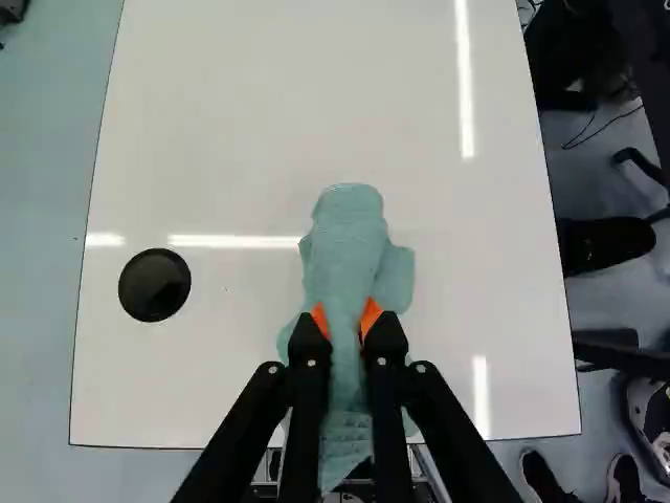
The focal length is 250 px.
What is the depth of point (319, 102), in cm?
33.8
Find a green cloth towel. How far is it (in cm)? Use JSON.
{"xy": [352, 262], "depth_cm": 13.9}
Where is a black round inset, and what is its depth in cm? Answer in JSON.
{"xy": [154, 282], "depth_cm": 30.3}
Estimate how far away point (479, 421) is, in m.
0.279
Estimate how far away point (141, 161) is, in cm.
32.7
